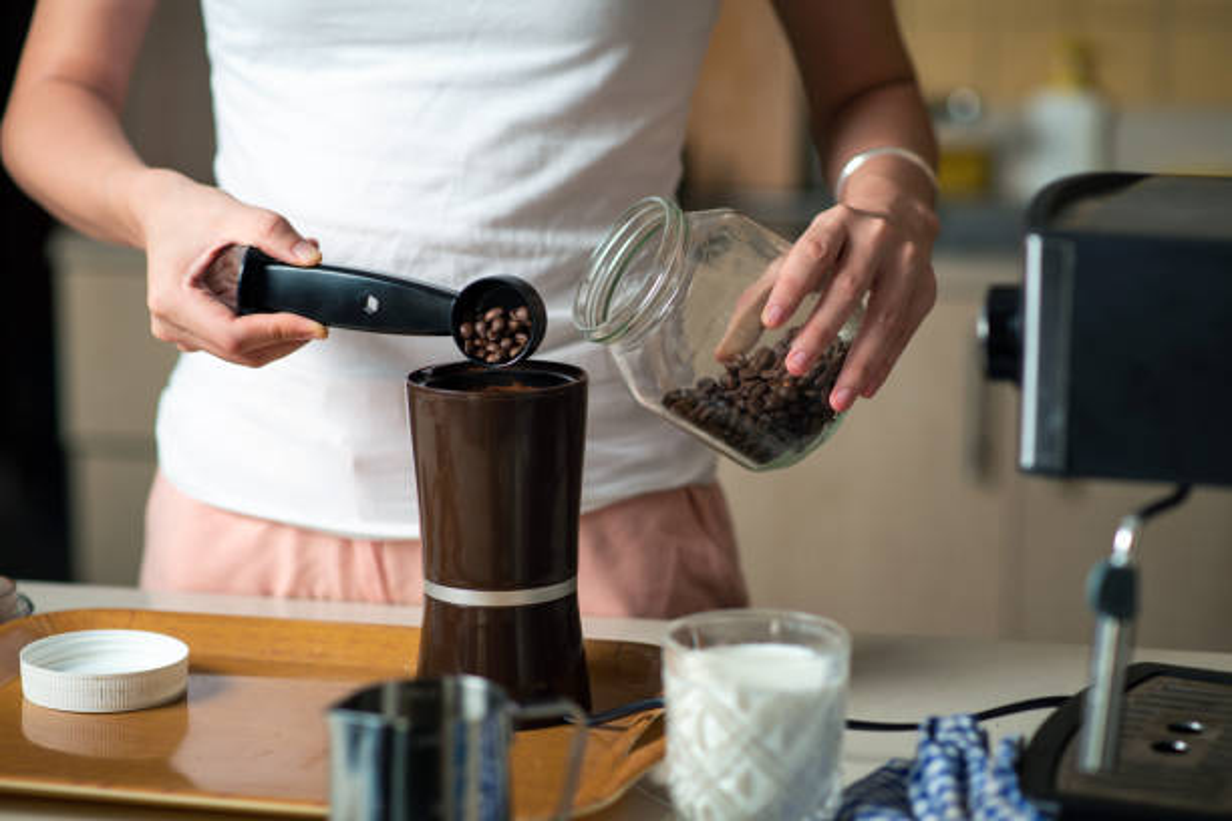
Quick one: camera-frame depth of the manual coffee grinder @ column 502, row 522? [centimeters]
Roughly 119.2 cm
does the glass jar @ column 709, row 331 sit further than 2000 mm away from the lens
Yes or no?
No
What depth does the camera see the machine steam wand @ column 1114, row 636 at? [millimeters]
Roughly 1028 mm
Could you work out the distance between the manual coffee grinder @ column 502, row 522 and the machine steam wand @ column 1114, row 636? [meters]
Roughly 0.318 m
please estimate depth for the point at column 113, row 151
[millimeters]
Roughly 1436 mm
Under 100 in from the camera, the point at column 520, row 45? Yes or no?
Yes
